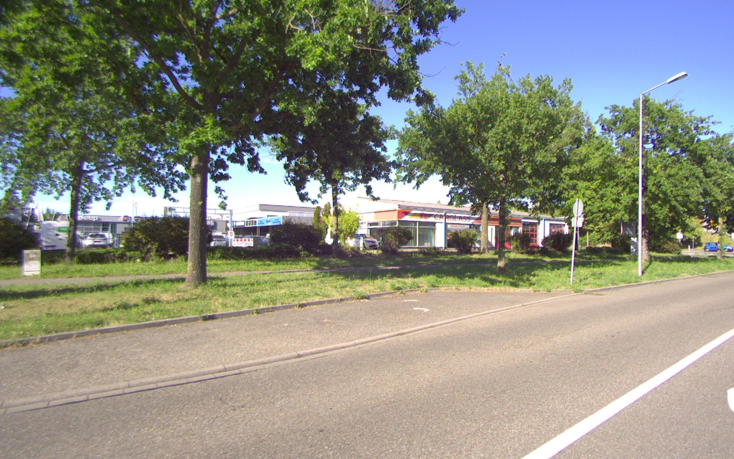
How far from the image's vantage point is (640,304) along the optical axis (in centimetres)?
975

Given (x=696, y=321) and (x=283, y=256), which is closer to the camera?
(x=696, y=321)

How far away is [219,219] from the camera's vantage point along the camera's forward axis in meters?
76.5

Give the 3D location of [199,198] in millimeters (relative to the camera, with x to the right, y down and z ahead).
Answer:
(-4274, -761, 10061)

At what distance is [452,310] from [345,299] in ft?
8.85

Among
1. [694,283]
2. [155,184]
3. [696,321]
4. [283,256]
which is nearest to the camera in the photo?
[696,321]

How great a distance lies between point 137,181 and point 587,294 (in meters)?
15.8

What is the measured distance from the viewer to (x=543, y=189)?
2787 centimetres

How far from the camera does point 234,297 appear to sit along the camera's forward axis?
8.97 metres

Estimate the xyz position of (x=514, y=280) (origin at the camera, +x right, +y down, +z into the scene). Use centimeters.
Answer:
(499, 166, 1330)

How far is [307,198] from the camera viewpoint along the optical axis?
12.0 metres

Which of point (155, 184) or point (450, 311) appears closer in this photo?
point (450, 311)

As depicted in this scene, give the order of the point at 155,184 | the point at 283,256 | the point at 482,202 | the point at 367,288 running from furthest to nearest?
1. the point at 482,202
2. the point at 283,256
3. the point at 155,184
4. the point at 367,288

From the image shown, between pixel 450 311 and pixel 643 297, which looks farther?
pixel 643 297

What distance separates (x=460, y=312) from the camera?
28.1 feet

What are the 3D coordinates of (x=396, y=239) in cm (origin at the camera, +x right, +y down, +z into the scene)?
(187, 64, 2508)

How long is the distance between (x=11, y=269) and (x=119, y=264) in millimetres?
3249

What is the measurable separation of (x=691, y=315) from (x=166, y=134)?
39.4 feet

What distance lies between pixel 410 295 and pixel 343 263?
8428 millimetres

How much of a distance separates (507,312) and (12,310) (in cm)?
979

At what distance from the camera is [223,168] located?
10483mm

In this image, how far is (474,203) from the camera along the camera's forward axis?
111 feet

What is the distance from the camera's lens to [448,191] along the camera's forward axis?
33.4 m
